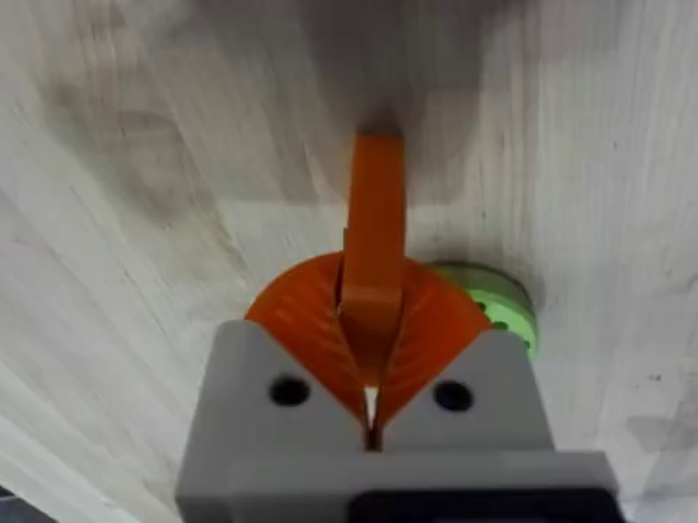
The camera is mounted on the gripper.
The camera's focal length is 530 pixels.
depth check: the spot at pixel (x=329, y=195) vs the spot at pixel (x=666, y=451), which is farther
The spot at pixel (x=666, y=451)
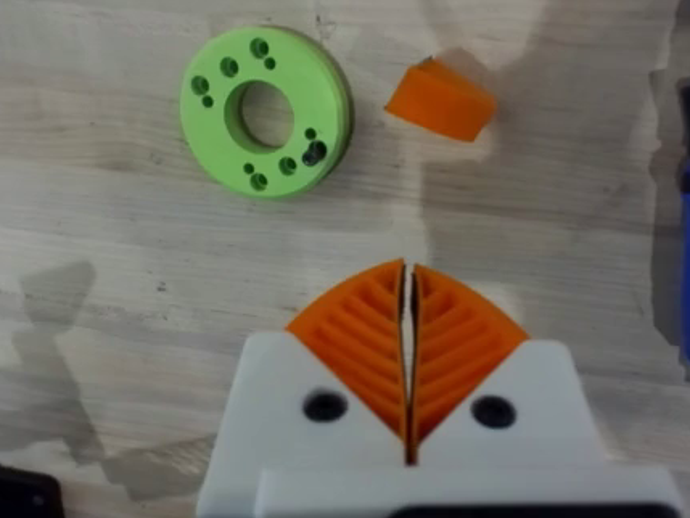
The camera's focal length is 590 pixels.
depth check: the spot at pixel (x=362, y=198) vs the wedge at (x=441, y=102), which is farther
The spot at pixel (x=362, y=198)
